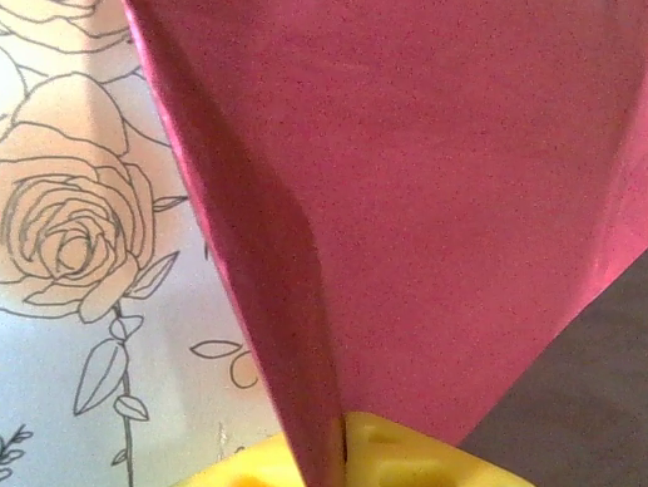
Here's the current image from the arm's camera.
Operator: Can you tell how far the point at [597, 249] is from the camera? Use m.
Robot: Approximately 0.132 meters.
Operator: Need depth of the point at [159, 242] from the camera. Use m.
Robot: Roughly 0.078 meters.
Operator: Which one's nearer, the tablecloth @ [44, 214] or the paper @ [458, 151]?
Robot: the tablecloth
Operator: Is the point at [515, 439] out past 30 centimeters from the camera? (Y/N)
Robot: N
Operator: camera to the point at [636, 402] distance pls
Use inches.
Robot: The depth is 7.1 inches.
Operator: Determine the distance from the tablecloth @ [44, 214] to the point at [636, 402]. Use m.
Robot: The distance is about 0.202 meters.
